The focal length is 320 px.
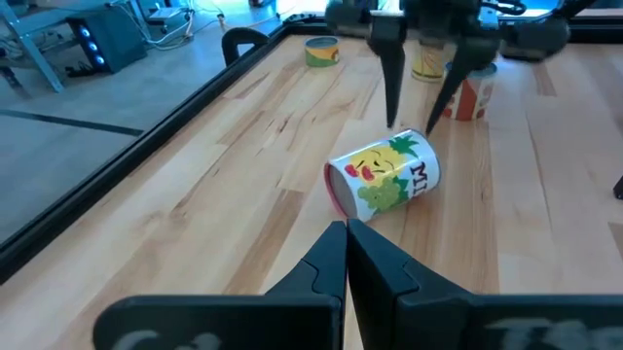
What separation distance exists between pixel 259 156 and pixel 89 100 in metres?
2.924

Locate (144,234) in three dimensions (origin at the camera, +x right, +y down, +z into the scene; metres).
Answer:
(-0.166, 0.055, 0.305)

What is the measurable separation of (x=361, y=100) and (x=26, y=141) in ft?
8.874

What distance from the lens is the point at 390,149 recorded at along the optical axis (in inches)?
10.61

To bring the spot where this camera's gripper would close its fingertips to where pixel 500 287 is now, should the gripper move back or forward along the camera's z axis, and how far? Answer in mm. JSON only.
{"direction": "forward", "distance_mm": 124}

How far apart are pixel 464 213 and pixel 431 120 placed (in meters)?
0.092

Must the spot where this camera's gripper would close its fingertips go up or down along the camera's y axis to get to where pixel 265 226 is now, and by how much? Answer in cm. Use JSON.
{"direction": "down", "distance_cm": 2.6}

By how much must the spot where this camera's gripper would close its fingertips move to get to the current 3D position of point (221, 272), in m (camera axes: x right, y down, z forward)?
(-0.089, 0.061, 0.157)

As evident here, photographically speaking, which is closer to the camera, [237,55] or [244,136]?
[244,136]

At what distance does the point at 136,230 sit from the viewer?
310 millimetres

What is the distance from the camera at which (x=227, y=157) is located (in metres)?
0.387

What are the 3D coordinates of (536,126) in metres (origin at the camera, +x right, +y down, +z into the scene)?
(0.266, -0.062, 0.375)

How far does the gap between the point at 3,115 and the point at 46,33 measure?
109.6cm

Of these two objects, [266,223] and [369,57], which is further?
[369,57]

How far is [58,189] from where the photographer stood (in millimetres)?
1751

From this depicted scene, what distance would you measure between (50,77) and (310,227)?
3613 mm

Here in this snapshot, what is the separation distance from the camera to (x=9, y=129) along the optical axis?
7.693 ft

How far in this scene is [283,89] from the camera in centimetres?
51.0

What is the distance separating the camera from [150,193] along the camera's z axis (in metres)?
0.350

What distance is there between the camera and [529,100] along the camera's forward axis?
42.0 cm

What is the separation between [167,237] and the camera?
0.985 ft

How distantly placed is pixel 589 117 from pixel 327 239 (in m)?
0.451

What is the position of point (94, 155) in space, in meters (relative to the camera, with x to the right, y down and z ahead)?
(-1.386, -0.147, 1.971)

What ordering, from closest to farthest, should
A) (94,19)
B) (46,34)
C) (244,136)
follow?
(244,136) < (94,19) < (46,34)

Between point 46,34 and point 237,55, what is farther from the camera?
point 46,34

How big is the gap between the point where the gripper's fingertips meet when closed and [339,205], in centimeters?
18.2

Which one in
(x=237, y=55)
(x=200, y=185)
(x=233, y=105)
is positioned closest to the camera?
(x=200, y=185)
